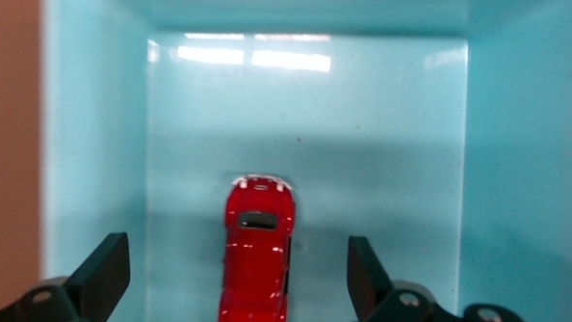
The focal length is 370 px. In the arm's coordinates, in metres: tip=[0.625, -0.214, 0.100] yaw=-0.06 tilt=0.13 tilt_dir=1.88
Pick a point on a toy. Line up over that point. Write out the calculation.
Toy: pixel (260, 208)
Where the gripper would land: (253, 205)
Gap right in the image: about 0.004 m
Gap up in the image: about -0.003 m
Image right, in the arm's axes = (cos(yaw), sin(yaw)) = (cos(-0.06), sin(-0.06)) = (0.998, -0.060)
Image up, in the arm's axes = (-sin(yaw), cos(yaw)) = (0.060, 0.998)
Move = gap right * image right + gap up * image up = 0.004 * (0.998, -0.060) + (-0.003) * (0.060, 0.998) = (0.004, -0.003) m
New position = tip + move = (0.625, -0.214) + (0.004, -0.003) = (0.629, -0.217) m
Length of the move = sqrt(0.004^2 + (-0.003)^2) = 0.005 m
Lined up to begin with (within 0.02 m)? 0.005 < 0.02, so yes
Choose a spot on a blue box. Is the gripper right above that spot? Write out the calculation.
Blue box: pixel (402, 89)
Where the gripper would land: (253, 205)
Gap right in the image: about 0.101 m
Gap up in the image: about 0.072 m
Image right, in the arm's axes = (cos(yaw), sin(yaw)) = (cos(-0.06), sin(-0.06)) = (0.998, -0.060)
Image up, in the arm's axes = (-sin(yaw), cos(yaw)) = (0.060, 0.998)
Move = gap right * image right + gap up * image up = 0.101 * (0.998, -0.060) + 0.072 * (0.060, 0.998) = (0.105, 0.066) m
New position = tip + move = (0.625, -0.214) + (0.105, 0.066) = (0.730, -0.148) m
Length of the move = sqrt(0.105^2 + 0.066^2) = 0.124 m
Lined up (within 0.02 m)? 0.124 >= 0.02, so no
